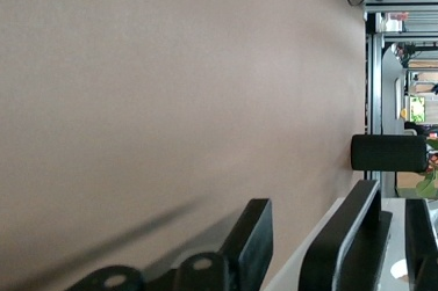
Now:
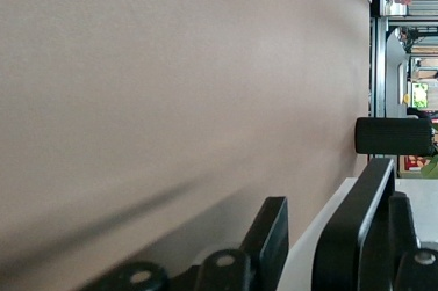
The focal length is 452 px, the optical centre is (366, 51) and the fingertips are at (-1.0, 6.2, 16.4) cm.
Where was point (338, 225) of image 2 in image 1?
[325, 246]
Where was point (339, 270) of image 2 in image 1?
[326, 286]
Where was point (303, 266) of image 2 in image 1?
[291, 283]
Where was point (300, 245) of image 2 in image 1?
[291, 262]
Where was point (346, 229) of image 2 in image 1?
[333, 249]
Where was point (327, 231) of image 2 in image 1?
[312, 248]
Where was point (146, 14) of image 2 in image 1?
[147, 41]
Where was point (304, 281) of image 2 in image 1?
out of view
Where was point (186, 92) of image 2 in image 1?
[185, 114]
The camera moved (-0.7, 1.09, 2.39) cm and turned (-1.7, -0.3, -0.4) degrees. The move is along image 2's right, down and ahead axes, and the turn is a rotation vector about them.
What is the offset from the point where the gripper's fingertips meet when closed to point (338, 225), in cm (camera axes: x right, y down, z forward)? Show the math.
Match in image 1: (325, 246)
Lens distortion: small, but the shift is too small to rely on once the turn is undone
Depth ≈ 16.5 cm
Right of the camera = (x - centre x) × depth / focal length = (338 - 366) × 16.5 / 452 = -1.0 cm
Down from the camera = (y - centre y) × depth / focal length = (225 - 51) × 16.5 / 452 = 6.4 cm
From the fingertips = (right, down, depth) - fingertips = (-1.0, 6.4, 16.5) - (-1.0, 6.2, 16.4) = (0.0, 0.2, 0.1) cm
Between the fingers? yes
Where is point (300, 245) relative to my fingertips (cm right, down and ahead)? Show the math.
Match in image 1: (291, 262)
Lens distortion: small
With the camera's turn undone = (291, 262) rotated by (1.7, 0.3, 0.4) degrees = (293, 245)
Parallax in x = 293 - 300 = -7 px, too small to triangulate
Depth ≈ 21.5 cm
Right of the camera = (x - centre x) × depth / focal length = (300 - 366) × 21.5 / 452 = -3.1 cm
Down from the camera = (y - centre y) × depth / focal length = (245 - 51) × 21.5 / 452 = 9.2 cm
From the fingertips = (right, down, depth) - fingertips = (-3.1, 9.2, 21.5) - (-1.0, 6.2, 16.4) = (-2.1, 3.0, 5.1) cm
Between the fingers? no
